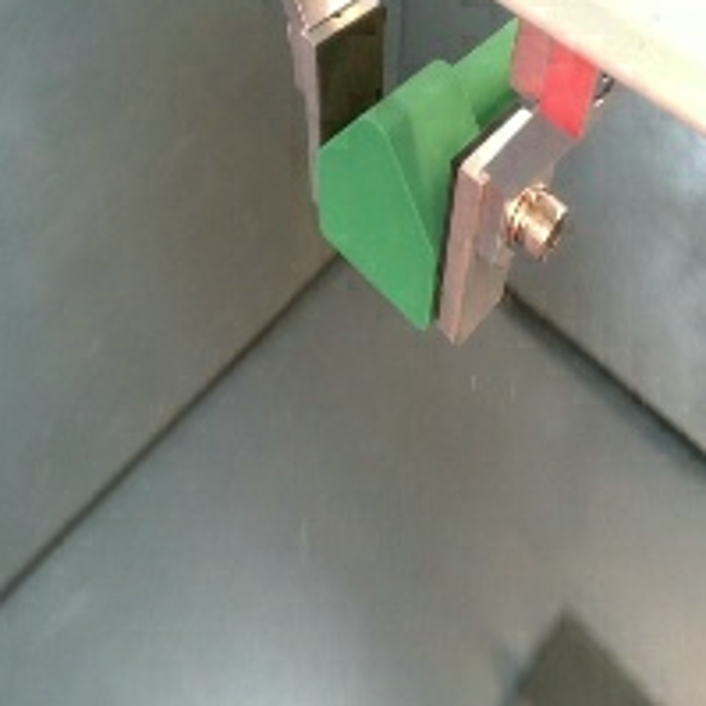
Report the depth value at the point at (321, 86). about 139 mm
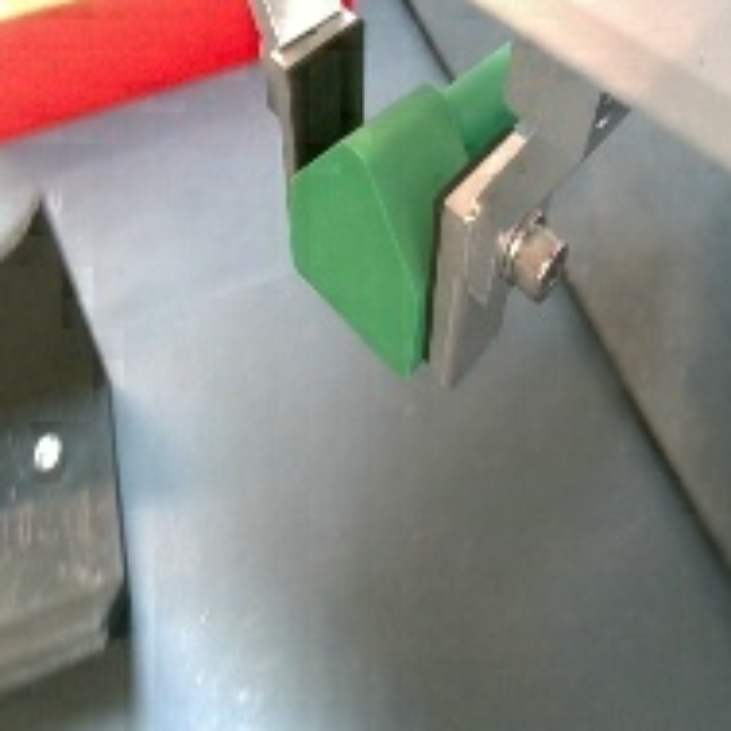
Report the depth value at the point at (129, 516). about 225 mm
